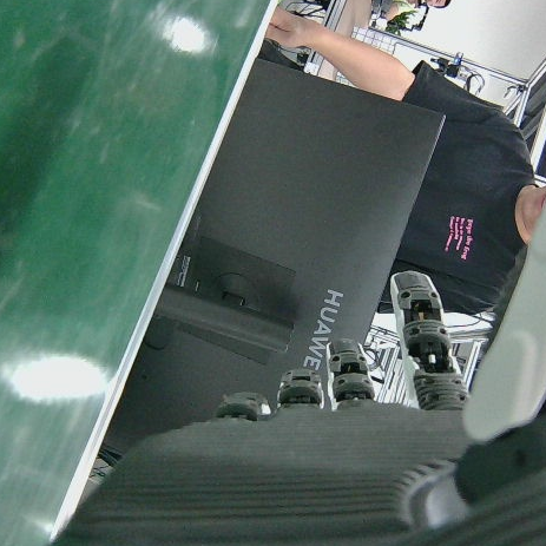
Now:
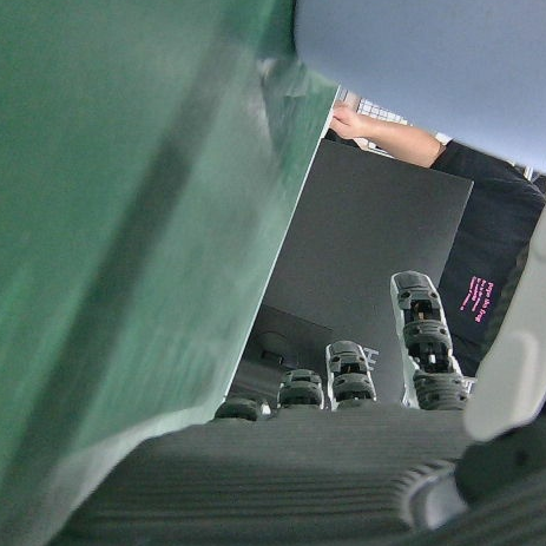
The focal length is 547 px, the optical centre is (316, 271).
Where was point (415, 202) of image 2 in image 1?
[382, 136]
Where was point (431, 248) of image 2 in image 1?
[397, 185]
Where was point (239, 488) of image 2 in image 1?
on the gripper
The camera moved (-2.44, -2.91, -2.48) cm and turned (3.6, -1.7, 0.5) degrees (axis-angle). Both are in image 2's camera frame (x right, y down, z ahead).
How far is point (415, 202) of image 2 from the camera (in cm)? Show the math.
Match in image 1: (382, 136)
Lens distortion: small
Corrected for the turn = (382, 136) rotated by (-3.6, 1.7, -0.5) degrees = (397, 171)
Disparity in y = 171 - 202 = -31 px
Pixels from centre = 171 - 271 = -100 px
Depth = (focal length · move down - pixels from centre · move ahead) / disparity = (547 · (-2.91) - (-100) · (-2.48)) / (-31) = (-1591.77 - 248) / (-31) = -1839.77 / (-31) = 59.3 cm
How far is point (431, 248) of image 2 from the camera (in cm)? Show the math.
Match in image 1: (397, 185)
Lens distortion: small
Corrected for the turn = (397, 185) rotated by (-3.6, 1.7, -0.5) degrees = (412, 219)
Disparity in y = 219 - 248 = -29 px
Pixels from centre = 219 - 271 = -52 px
Depth = (focal length · move down - pixels from centre · move ahead) / disparity = (547 · (-2.91) - (-52) · (-2.48)) / (-29) = (-1591.77 - 128.96) / (-29) = -1720.73 / (-29) = 59.3 cm
